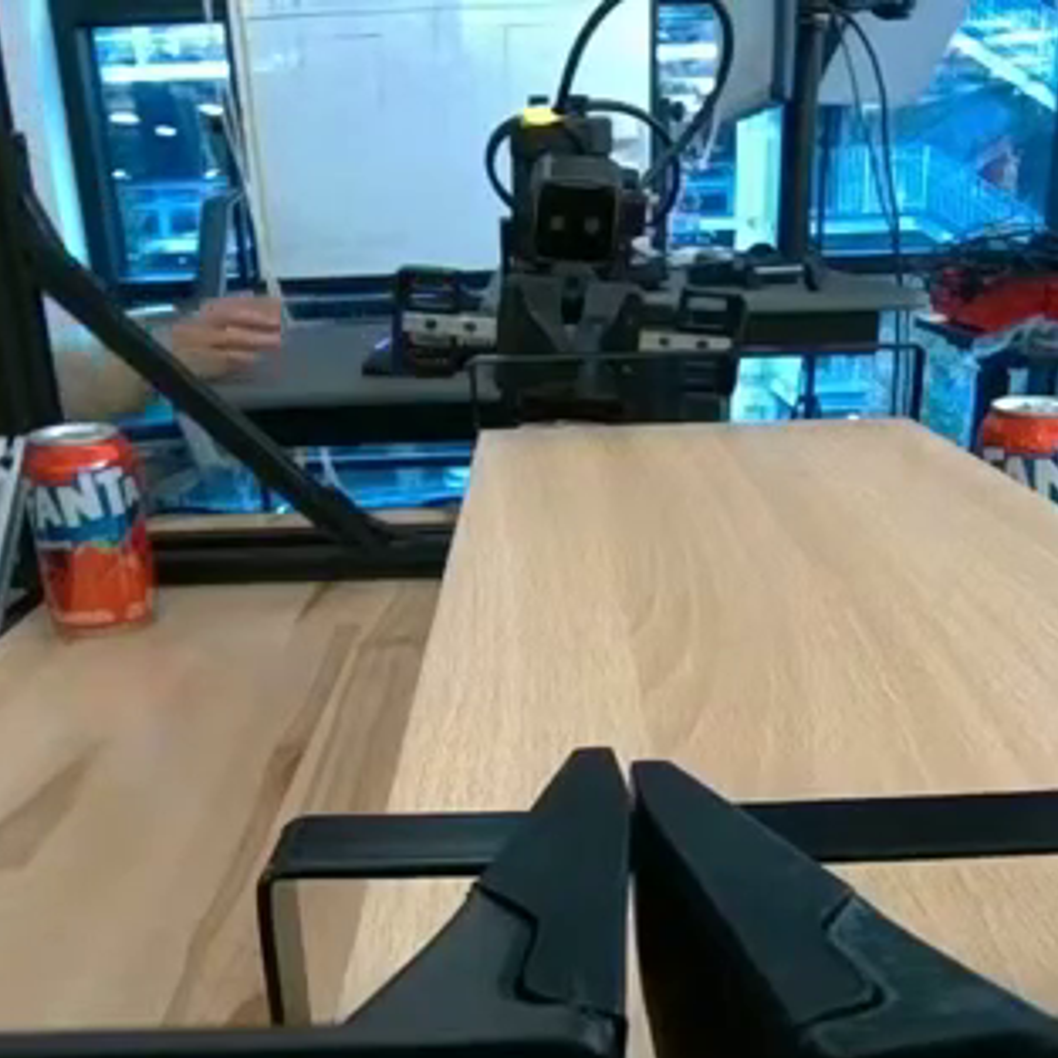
The red canned beverage near <86, 495> less wide than 10 cm?
Yes
For this image, determine the depth of the red canned beverage near <86, 495>.
67.2 cm
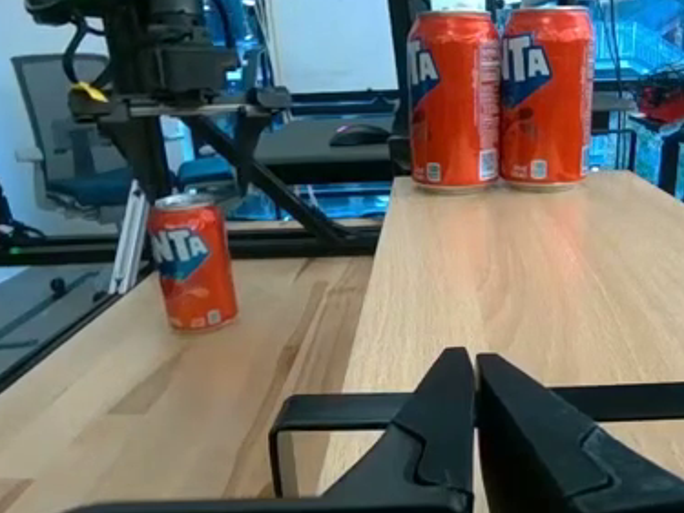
The red can near <451, 52> less wide than 15 cm?
Yes
For this image, determine the depth of the red can near <451, 52>.
39.0 cm
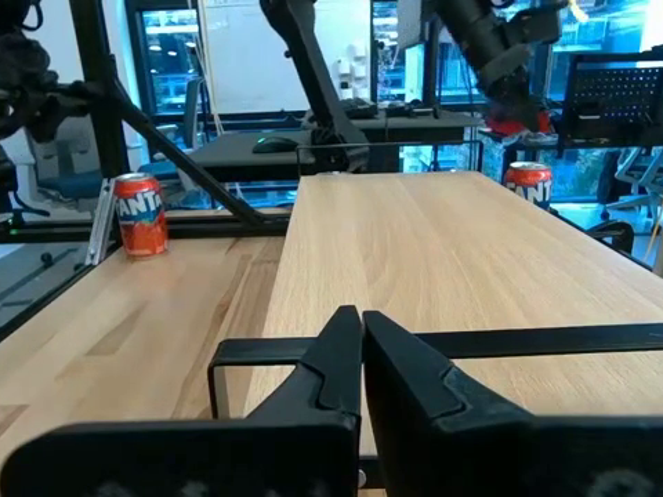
For this image, determine the depth of the can near <529, 174>.
65.1 cm
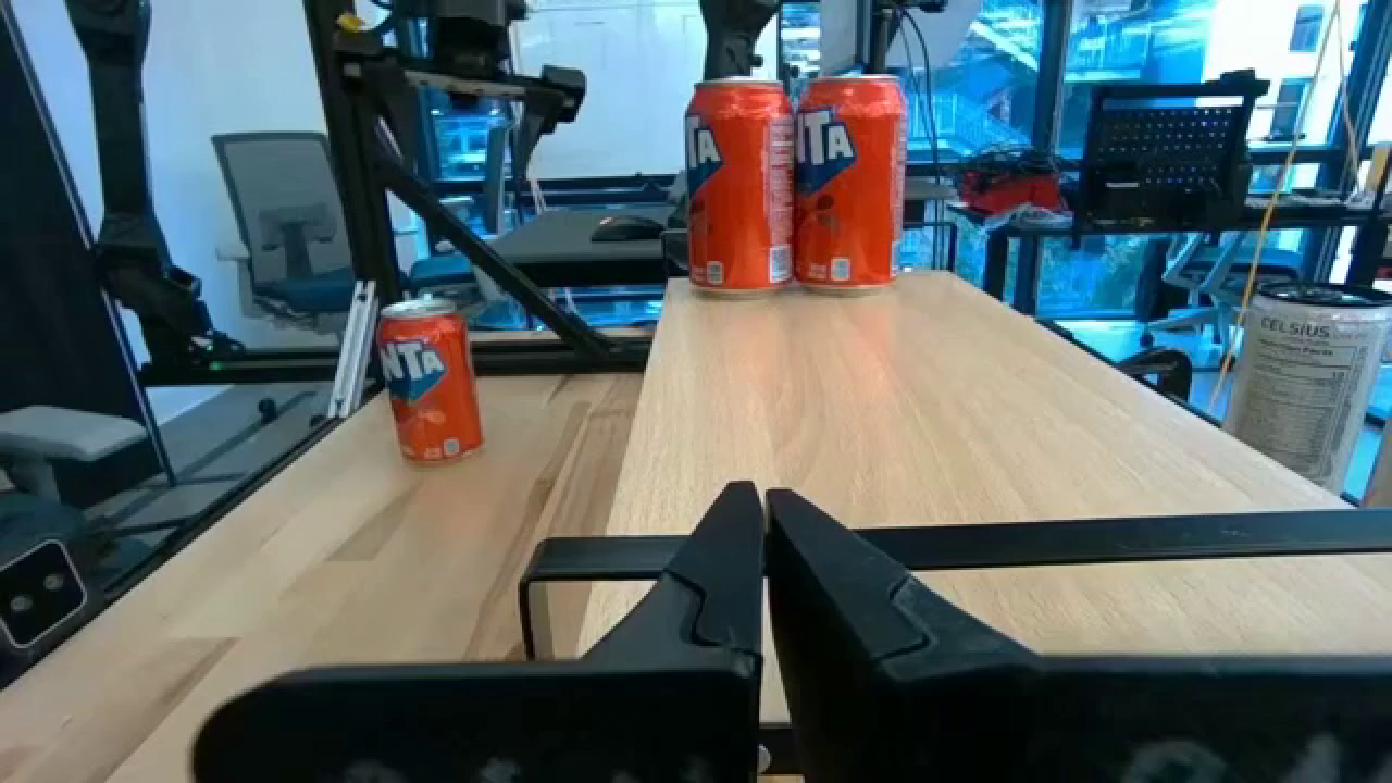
For this image, determine the depth of the red can near <742, 109>.
38.7 cm
